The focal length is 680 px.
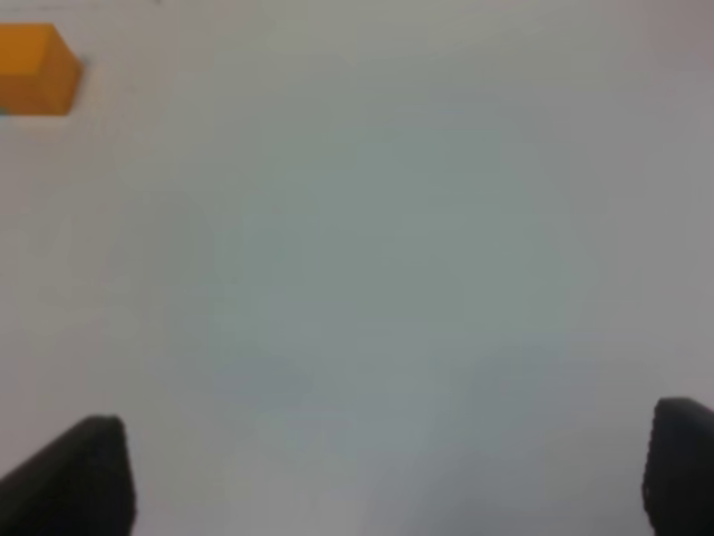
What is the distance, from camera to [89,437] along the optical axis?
0.106m

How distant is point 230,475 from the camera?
0.322 m

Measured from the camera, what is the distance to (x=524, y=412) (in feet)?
1.077

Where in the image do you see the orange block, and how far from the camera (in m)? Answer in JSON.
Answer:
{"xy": [37, 70], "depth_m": 0.391}

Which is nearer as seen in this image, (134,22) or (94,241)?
(94,241)

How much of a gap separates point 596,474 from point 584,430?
2.0cm

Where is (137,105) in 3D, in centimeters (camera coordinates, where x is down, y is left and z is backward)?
(-10.2, 13.8, -42.6)

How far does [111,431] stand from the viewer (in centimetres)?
11.3

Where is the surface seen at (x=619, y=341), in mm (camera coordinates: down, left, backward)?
(36, -130, -341)

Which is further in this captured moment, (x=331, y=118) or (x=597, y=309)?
(x=331, y=118)

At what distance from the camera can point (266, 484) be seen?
31.9cm

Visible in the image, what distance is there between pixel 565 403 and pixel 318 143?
0.661 feet

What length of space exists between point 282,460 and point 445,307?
0.112 m

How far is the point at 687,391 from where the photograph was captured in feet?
1.078

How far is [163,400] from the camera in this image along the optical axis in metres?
0.340

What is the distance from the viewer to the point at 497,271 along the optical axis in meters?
0.362

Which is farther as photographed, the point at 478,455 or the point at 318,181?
the point at 318,181

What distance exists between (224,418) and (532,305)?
166mm
